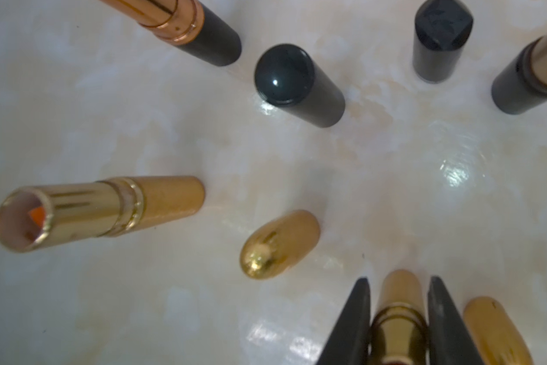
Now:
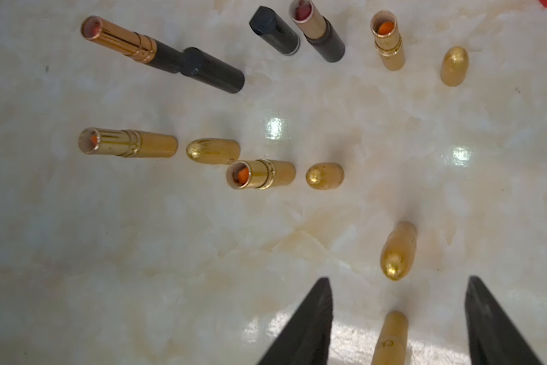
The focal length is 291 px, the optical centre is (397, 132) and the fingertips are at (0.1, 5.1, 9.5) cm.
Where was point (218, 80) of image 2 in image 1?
[311, 112]
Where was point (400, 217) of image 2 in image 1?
out of view
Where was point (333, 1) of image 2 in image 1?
[522, 5]
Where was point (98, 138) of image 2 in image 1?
[47, 213]
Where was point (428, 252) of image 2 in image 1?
out of view
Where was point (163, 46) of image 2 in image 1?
[213, 18]
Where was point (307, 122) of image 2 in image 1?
[452, 213]
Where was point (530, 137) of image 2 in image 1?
out of view
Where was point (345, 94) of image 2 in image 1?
[527, 177]
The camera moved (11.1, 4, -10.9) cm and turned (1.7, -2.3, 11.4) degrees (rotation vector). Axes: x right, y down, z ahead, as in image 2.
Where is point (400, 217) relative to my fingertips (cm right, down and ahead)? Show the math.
Same point in image 1: out of view, so can't triangulate
Depth by eye ≈ 22.2 cm
Right of the camera ≈ 0.2 cm
Down from the camera ≈ 6.0 cm
Offset = (right, down, depth) - fingertips = (0.2, 6.0, 22.2) - (0.1, 5.1, 9.5) = (0.1, 0.9, 12.7) cm
Would the fingertips close on that exact spot? no
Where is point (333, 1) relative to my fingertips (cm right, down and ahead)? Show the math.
Same point in image 1: (522, 5)
Lens distortion: small
Without the rotation = (522, 5) rotated by (-1.7, 2.3, -11.4) degrees = (507, -10)
Disparity in x = 507 - 333 = 174 px
Pixels from centre = 507 - 397 = 110 px
Depth = (focal length * move right - pixels from centre * move ahead) / disparity = (291 * 11.1 - 110 * (-10.9)) / 174 = (3230.1 - (-1199)) / 174 = 4429.1 / 174 = 25.5 cm
Right of the camera ≈ -5.7 cm
Down from the camera ≈ -10.7 cm
Offset = (right, down, depth) - fingertips = (-5.7, -10.7, 25.5) - (0.1, 5.1, 9.5) = (-5.8, -15.8, 16.0) cm
Would the fingertips close on that exact spot? no
